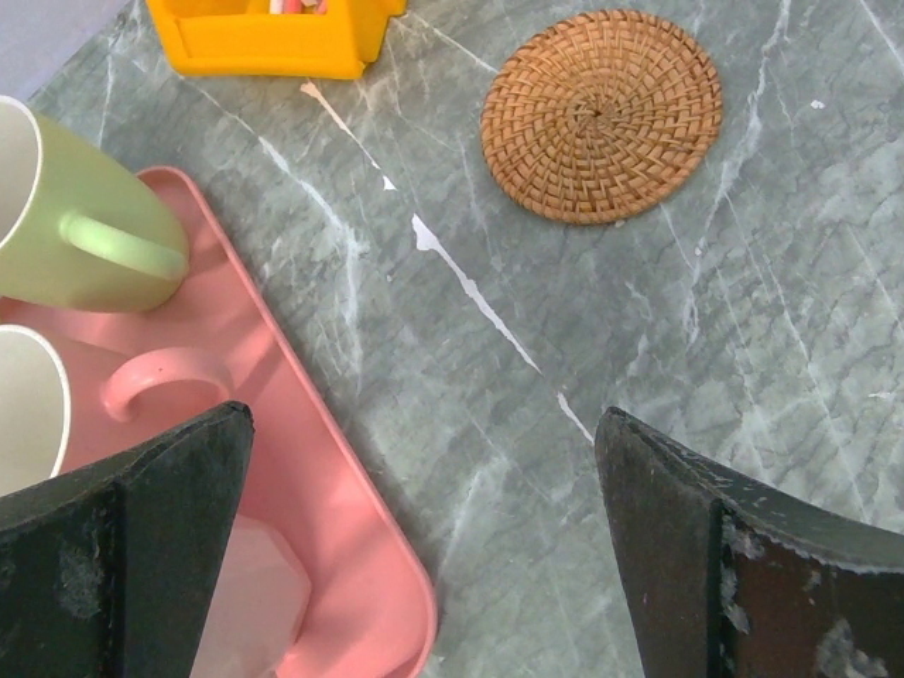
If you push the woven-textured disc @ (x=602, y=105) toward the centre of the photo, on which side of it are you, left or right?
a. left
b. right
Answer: b. right
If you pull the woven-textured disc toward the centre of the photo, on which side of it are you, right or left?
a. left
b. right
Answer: a. left
